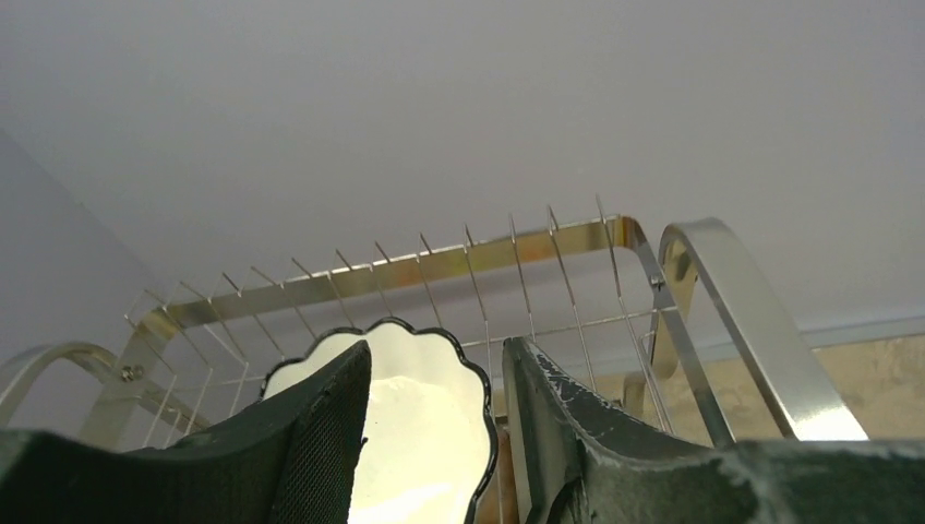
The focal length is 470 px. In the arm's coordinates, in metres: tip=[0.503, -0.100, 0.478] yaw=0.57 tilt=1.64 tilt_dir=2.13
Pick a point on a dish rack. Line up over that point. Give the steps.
Dish rack: pixel (152, 393)
Where the gripper would land: (496, 465)
Gap right in the image ≈ -0.262 m
Gap up in the image ≈ 0.093 m
Image right, in the arm's axes = (cos(yaw), sin(yaw)) = (cos(0.57), sin(0.57)) = (0.842, 0.540)
Image up, in the arm's axes = (-sin(yaw), cos(yaw)) = (-0.540, 0.842)
Move = gap right · image right + gap up · image up = -0.262 · (0.842, 0.540) + 0.093 · (-0.540, 0.842) = (-0.271, -0.063) m
New position = tip + move = (0.503, -0.100) + (-0.271, -0.063) = (0.232, -0.163) m
Length of the move = √((-0.271)² + (-0.063)²) = 0.278 m
Lined up to begin with (within 0.02 m)? 0.278 ≥ 0.02, so no
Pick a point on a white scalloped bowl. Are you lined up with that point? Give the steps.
White scalloped bowl: pixel (425, 466)
Where the gripper would land: (496, 465)
Gap right in the image ≈ -0.036 m
Gap up in the image ≈ 0.007 m
Image right, in the arm's axes = (cos(yaw), sin(yaw)) = (cos(0.57), sin(0.57)) = (0.842, 0.540)
Image up, in the arm's axes = (-sin(yaw), cos(yaw)) = (-0.540, 0.842)
Move = gap right · image right + gap up · image up = -0.036 · (0.842, 0.540) + 0.007 · (-0.540, 0.842) = (-0.034, -0.014) m
New position = tip + move = (0.503, -0.100) + (-0.034, -0.014) = (0.469, -0.114) m
Length of the move = √((-0.034)² + (-0.014)²) = 0.037 m
Lined up (within 0.02 m)? 0.037 ≥ 0.02, so no
